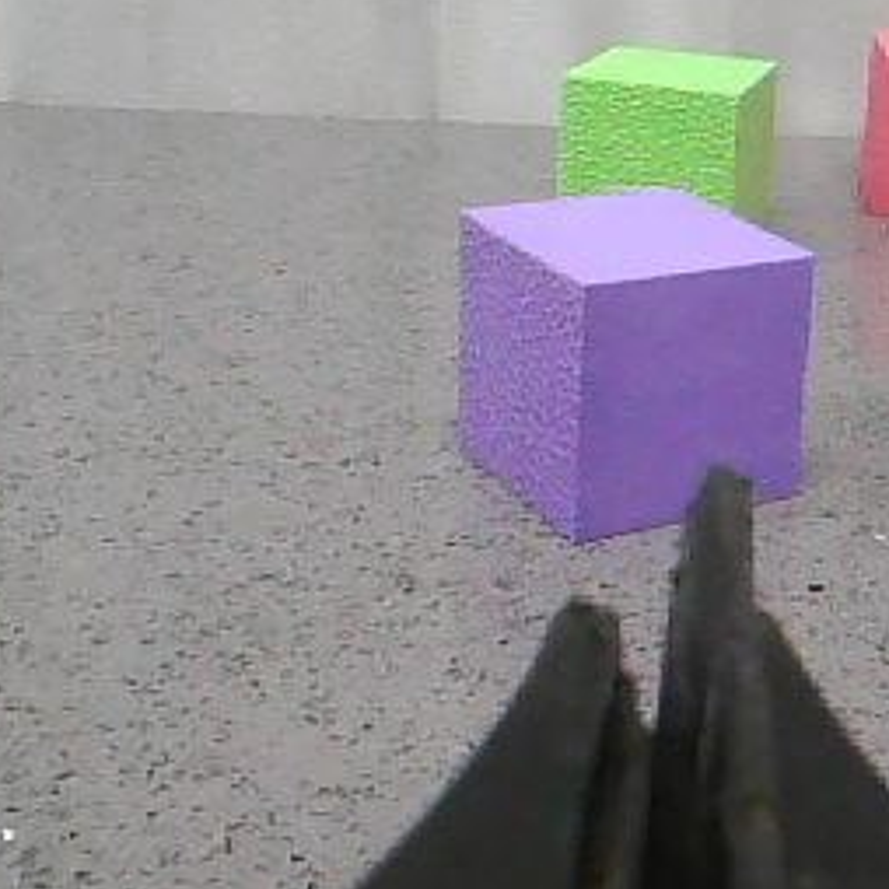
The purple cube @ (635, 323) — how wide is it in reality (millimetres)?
about 81 mm
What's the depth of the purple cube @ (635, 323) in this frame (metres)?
about 0.359 m
